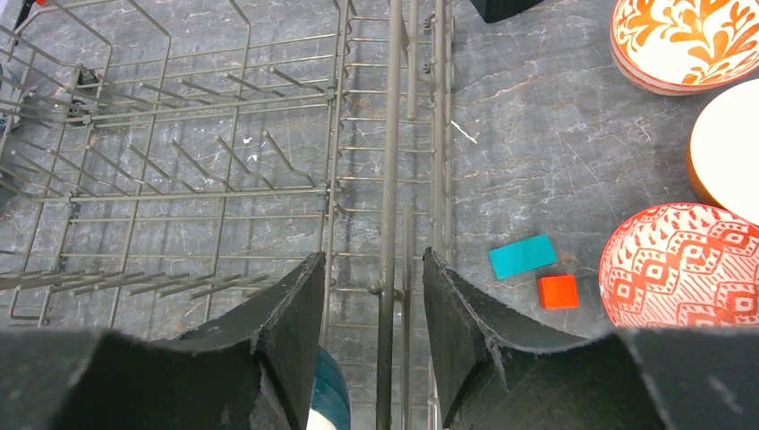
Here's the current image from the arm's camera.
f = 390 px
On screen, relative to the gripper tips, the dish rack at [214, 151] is higher.
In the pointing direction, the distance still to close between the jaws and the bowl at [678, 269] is 8 centimeters.
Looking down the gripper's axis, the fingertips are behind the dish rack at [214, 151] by 26 centimeters.
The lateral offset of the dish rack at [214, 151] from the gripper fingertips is 19 centimeters left.
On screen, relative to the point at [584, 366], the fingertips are higher.
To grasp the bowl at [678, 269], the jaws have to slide right.
